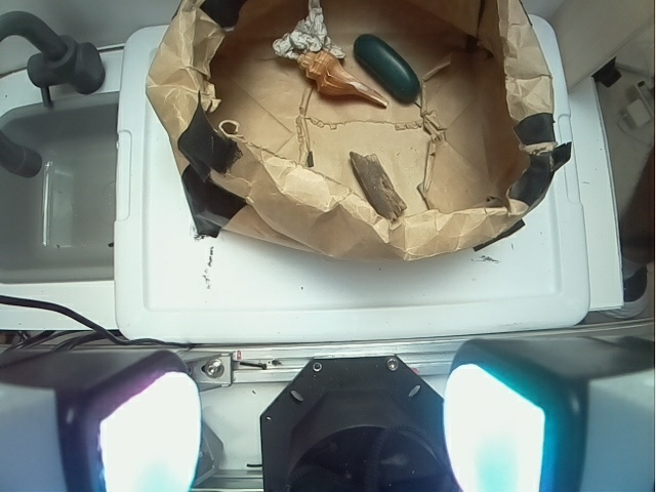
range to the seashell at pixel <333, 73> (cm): 28
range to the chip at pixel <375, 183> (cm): 29
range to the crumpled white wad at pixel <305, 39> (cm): 28
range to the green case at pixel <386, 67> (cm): 29
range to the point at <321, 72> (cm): 28
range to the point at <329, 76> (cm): 28
